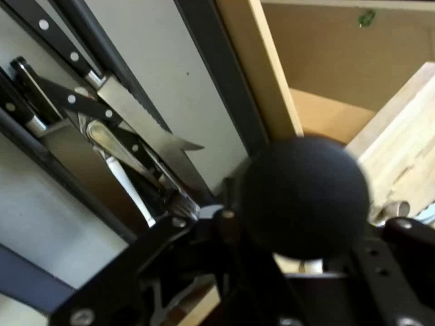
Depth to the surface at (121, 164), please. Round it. 39 centimeters.
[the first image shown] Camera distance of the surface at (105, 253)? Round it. 45 centimeters.
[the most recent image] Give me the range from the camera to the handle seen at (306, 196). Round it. 8 centimeters.
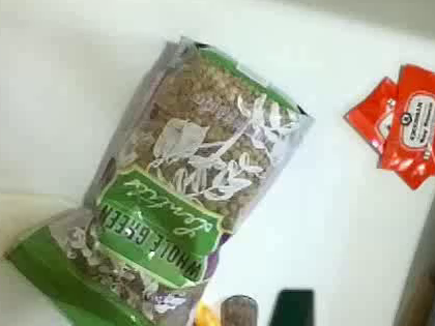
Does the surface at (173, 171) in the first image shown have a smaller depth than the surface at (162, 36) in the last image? Yes.
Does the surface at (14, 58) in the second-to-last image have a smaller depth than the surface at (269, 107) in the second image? Yes.
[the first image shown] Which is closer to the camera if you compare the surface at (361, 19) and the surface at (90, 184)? The surface at (90, 184).
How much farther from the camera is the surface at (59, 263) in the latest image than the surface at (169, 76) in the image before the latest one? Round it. 16 centimeters.
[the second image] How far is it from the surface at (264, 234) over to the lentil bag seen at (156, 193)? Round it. 9 centimeters.
